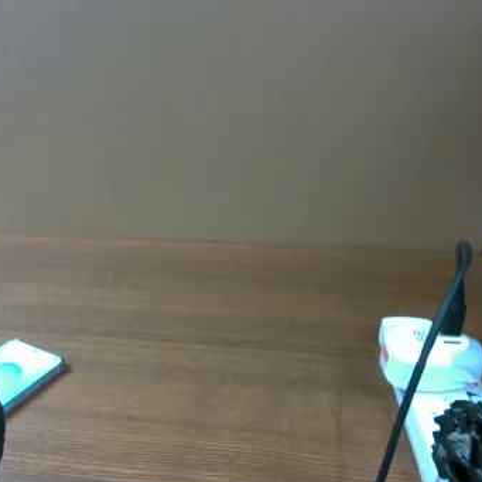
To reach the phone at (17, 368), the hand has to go left.
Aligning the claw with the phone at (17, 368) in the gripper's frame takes 17.2 cm left and 17.1 cm down.
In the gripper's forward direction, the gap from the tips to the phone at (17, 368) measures 22.9 cm.
